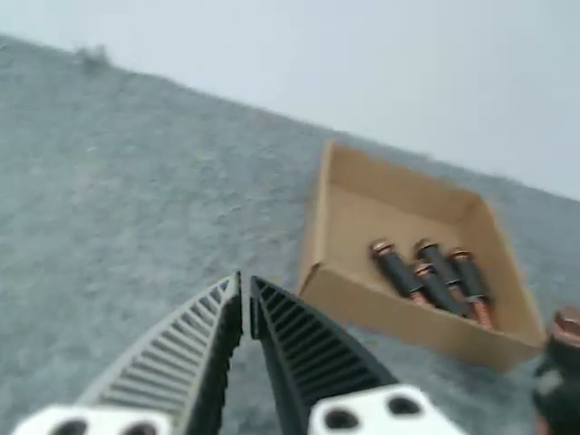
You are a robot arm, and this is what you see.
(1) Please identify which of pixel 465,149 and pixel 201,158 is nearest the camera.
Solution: pixel 201,158
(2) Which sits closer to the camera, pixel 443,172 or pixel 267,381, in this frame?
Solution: pixel 267,381
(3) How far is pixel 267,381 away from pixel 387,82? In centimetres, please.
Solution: 32.5
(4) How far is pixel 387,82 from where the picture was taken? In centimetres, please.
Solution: 42.2
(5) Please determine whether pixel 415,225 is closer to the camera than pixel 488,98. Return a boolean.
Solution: True
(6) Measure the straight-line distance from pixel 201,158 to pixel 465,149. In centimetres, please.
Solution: 31.4
